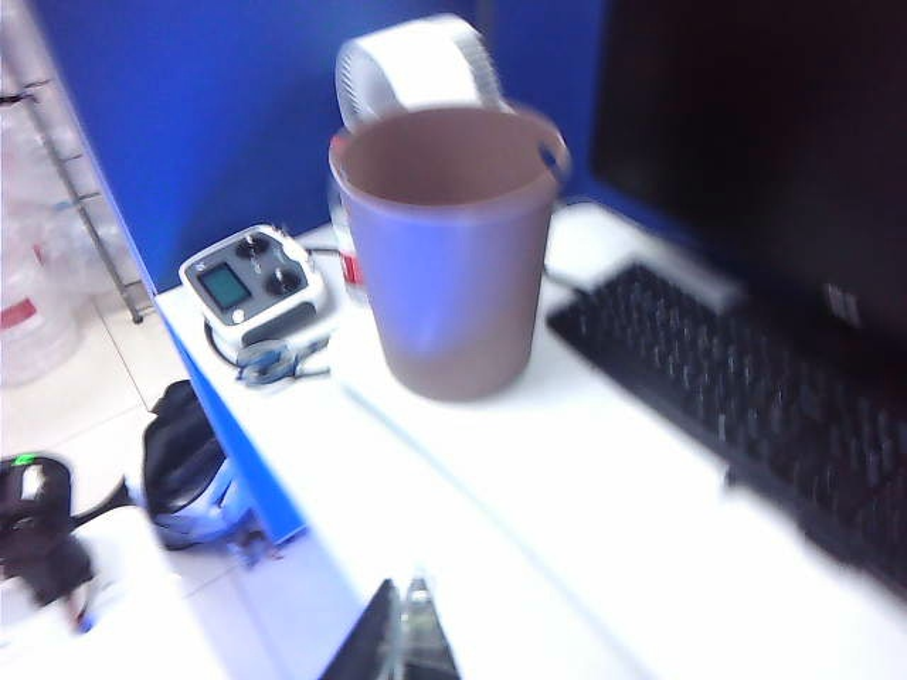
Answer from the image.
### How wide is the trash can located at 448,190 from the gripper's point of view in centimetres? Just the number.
17.3

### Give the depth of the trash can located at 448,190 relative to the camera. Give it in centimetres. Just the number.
68.3

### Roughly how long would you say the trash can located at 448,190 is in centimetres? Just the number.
28.0

